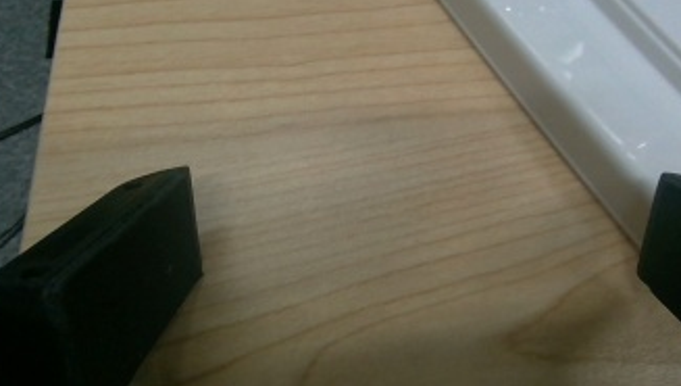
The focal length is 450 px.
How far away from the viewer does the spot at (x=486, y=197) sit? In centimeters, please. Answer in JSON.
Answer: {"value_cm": 10.7}
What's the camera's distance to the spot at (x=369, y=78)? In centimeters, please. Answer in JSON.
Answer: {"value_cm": 12.0}
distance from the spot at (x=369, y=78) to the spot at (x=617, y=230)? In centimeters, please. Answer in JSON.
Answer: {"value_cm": 7.3}
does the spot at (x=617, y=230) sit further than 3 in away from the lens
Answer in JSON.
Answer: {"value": true}
